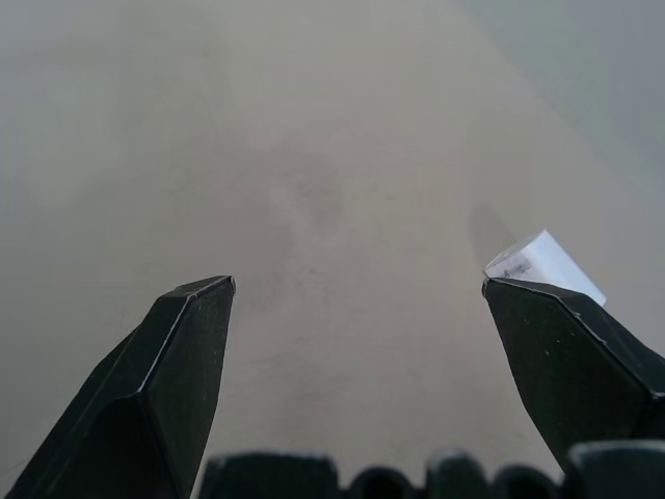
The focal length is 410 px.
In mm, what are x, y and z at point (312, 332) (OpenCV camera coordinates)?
(-7, 37, 185)

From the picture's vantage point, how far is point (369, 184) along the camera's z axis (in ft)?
0.792

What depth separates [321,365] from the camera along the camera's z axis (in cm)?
17.5

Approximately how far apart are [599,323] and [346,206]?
16.7 cm

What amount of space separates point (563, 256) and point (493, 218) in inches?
2.81

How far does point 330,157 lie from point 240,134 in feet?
0.171

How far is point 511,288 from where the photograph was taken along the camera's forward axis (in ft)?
0.299

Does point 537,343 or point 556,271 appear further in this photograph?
point 556,271

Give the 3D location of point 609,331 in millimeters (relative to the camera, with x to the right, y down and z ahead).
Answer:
(46, 14, 68)

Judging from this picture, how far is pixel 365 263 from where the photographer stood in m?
0.217

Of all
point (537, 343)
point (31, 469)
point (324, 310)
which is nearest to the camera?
point (31, 469)

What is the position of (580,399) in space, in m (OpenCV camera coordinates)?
(0.042, 0.025, 0.069)

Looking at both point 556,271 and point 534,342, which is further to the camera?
point 556,271

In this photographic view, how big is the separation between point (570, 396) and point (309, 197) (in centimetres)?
16.9

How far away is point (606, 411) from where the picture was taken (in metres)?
0.064

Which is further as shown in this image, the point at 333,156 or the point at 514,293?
the point at 333,156

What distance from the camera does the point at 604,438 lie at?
2.55 inches

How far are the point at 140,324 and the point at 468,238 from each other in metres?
0.217

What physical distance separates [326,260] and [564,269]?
115mm

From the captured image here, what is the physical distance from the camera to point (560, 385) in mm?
74

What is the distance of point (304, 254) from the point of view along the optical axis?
20.6 centimetres

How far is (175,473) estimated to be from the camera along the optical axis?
2.59 inches

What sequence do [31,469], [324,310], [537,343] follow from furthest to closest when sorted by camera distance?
[324,310]
[537,343]
[31,469]
